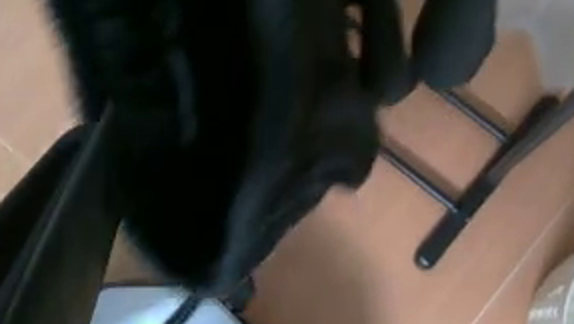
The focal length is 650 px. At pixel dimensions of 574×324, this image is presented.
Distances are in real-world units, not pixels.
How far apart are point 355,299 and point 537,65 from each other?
1.892 ft

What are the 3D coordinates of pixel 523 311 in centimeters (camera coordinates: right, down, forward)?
(43.1, 27.0, 115.7)

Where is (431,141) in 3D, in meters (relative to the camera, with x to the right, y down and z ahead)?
(0.280, -0.041, 1.240)

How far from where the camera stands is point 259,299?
1207mm

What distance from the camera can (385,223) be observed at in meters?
1.216

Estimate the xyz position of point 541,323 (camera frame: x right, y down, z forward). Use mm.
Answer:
(403, 254, 1004)

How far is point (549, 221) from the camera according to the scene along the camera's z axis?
1187mm

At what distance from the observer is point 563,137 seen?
1.219 m

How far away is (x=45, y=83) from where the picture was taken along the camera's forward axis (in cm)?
134.3

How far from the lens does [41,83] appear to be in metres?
1.344

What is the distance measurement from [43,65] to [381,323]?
847 millimetres

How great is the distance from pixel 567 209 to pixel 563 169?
0.077 meters

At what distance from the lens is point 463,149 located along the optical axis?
1.229m

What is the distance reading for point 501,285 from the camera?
117.0 cm

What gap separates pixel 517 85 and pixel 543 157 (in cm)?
15.0

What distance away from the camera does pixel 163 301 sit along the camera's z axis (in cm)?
96.5

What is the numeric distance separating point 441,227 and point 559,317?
33.7 cm
